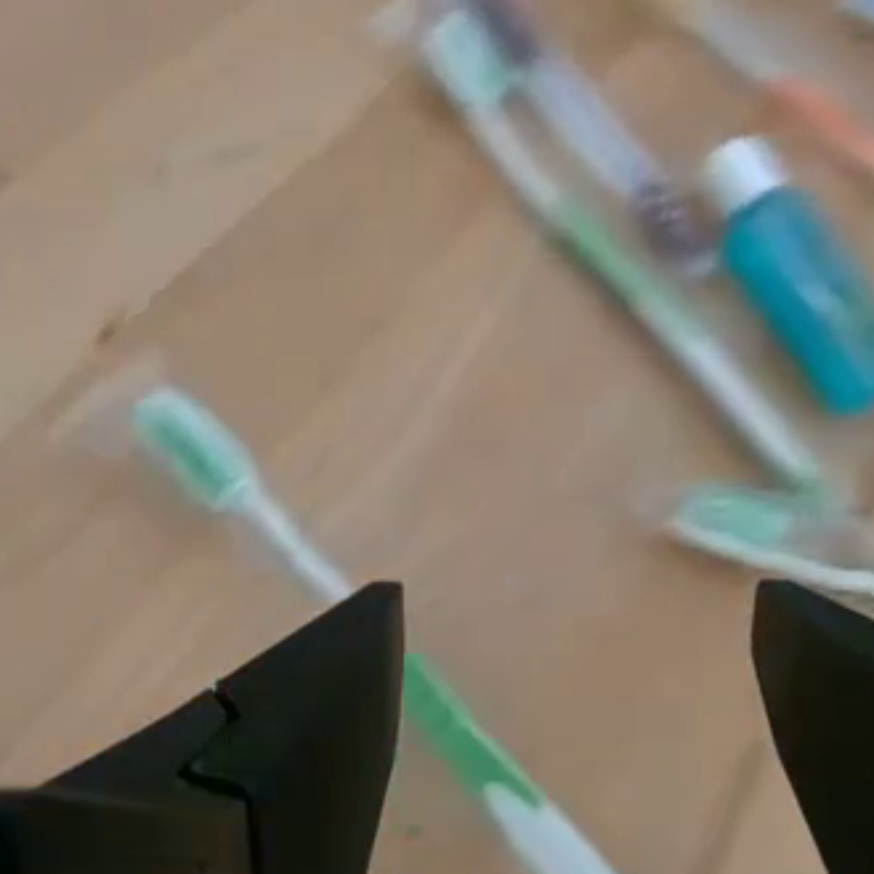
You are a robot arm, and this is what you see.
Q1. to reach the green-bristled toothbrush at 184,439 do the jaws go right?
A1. No

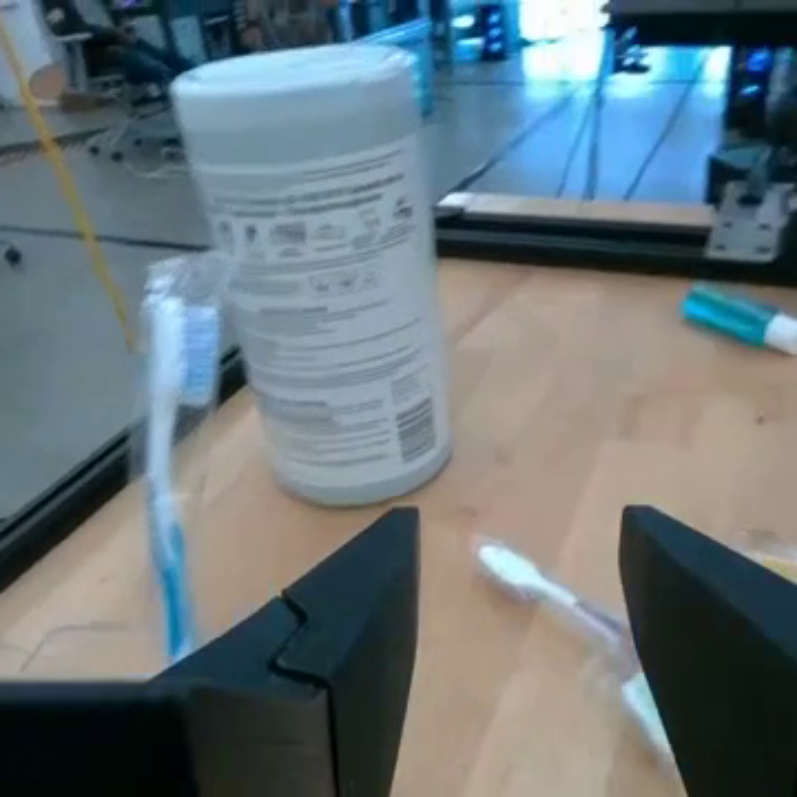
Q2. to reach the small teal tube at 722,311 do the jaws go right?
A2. Yes

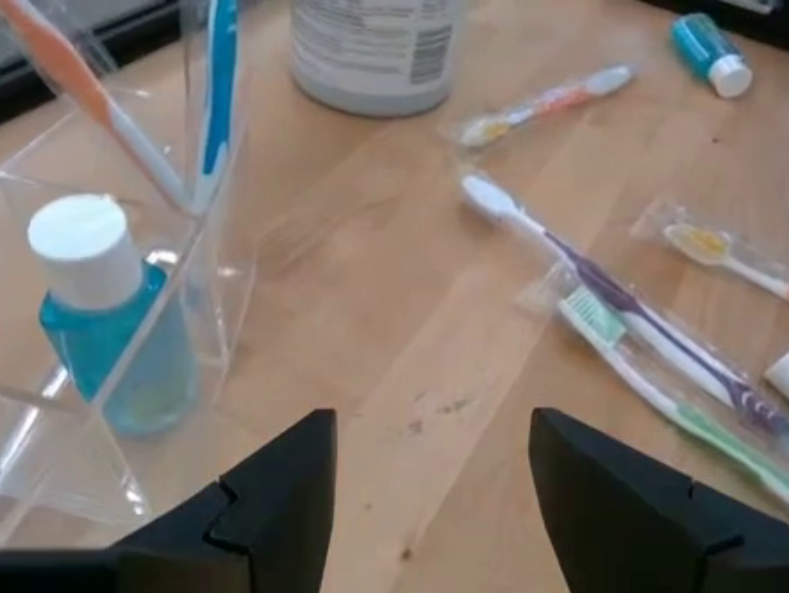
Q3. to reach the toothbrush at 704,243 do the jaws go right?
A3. Yes

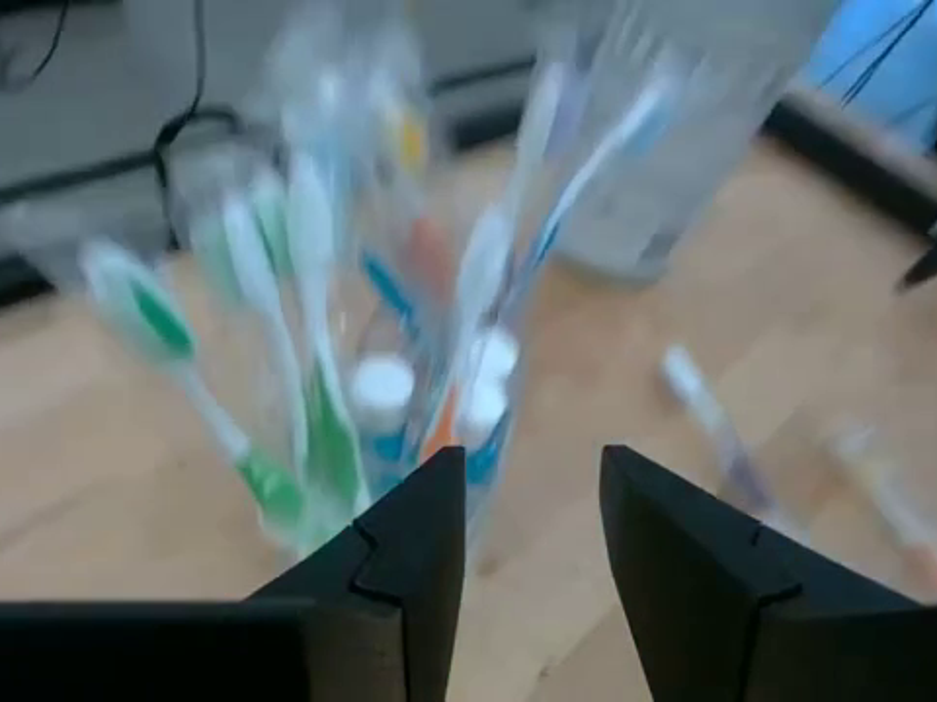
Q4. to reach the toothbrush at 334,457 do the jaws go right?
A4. No

